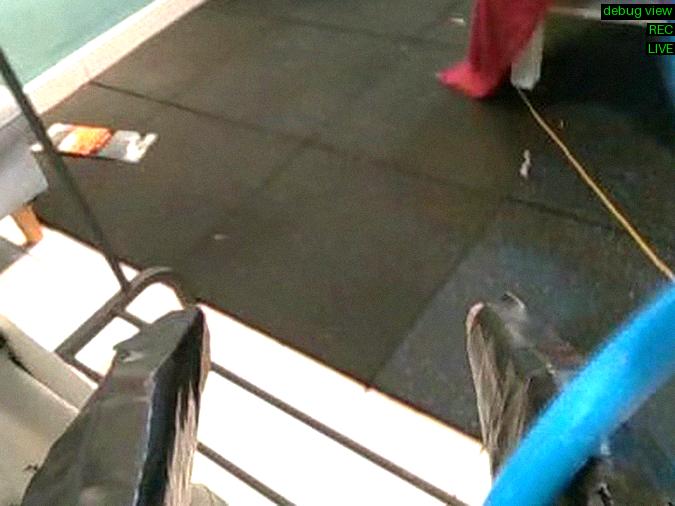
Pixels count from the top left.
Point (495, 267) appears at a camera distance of 113 centimeters.
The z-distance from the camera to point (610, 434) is 7 centimeters.
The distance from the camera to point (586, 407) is 7 centimeters.
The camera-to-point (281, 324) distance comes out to 112 centimeters.
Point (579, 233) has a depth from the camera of 115 centimeters.
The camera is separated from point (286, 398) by 103 centimeters.
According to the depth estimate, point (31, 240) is 138 centimeters from the camera.
